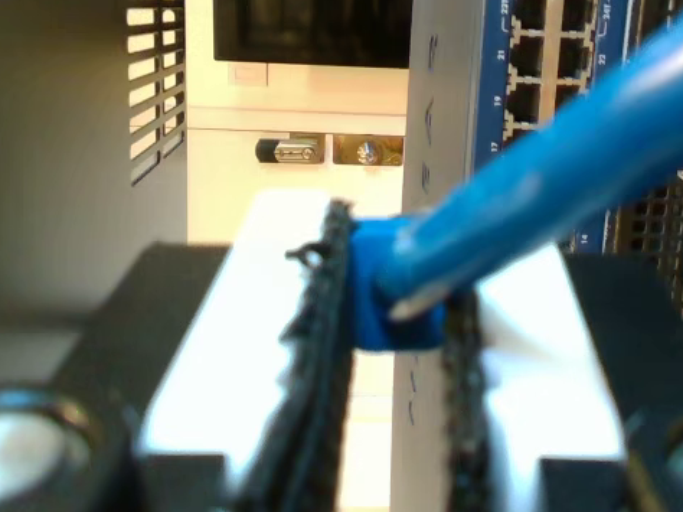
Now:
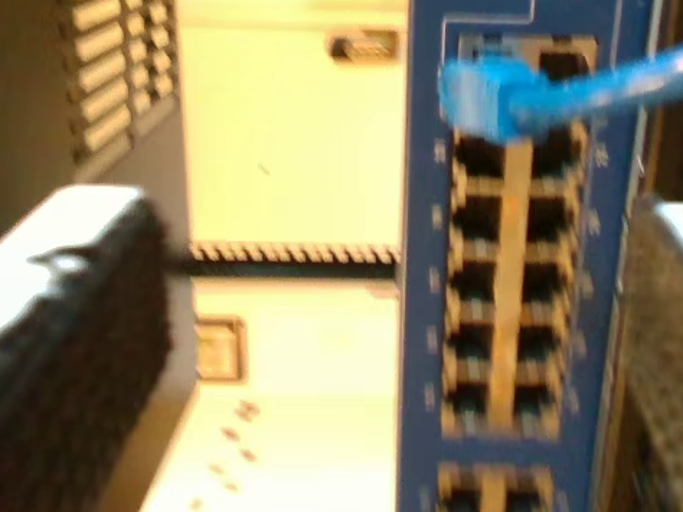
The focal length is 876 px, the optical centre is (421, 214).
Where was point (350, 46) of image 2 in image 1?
[278, 148]
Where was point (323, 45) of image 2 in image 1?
[252, 146]
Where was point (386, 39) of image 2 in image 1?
[313, 142]
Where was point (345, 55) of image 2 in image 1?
[273, 157]
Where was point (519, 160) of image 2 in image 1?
[550, 62]
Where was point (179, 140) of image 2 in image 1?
[183, 173]
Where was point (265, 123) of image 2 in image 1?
[192, 221]
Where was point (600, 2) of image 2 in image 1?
out of view
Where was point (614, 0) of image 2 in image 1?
out of view
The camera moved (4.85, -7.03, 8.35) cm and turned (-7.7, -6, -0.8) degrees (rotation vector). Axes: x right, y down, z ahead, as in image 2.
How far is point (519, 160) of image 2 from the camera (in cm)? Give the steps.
Same point in image 1: (550, 62)
Lens distortion: small
Without the rotation = (550, 62) rotated by (7.7, 6, 0.8) degrees = (655, -65)
Disparity in y = -65 - 160 = -225 px
Pixels from centre = -65 - 214 = -279 px
Depth = (focal length * move down - pixels from centre * move ahead) / disparity = (876 * (-7.03) - (-279) * 8.35) / (-225) = (-6158.28 - (-2329.65)) / (-225) = -3828.63 / (-225) = 17.0 cm
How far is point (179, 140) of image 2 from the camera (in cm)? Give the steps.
Same point in image 1: (183, 173)
Lens distortion: small
Without the rotation = (183, 173) rotated by (7.7, 6, 0.8) degrees = (278, 53)
Disparity in x = 278 - 179 = 99 px
Pixels from centre = 278 - 421 = -143 px
Depth = (focal length * move right - pixels from centre * move ahead) / disparity = (876 * 4.85 - (-143) * 8.35) / 99 = (4248.6 - (-1194.05)) / 99 = 5442.65 / 99 = 55.0 cm
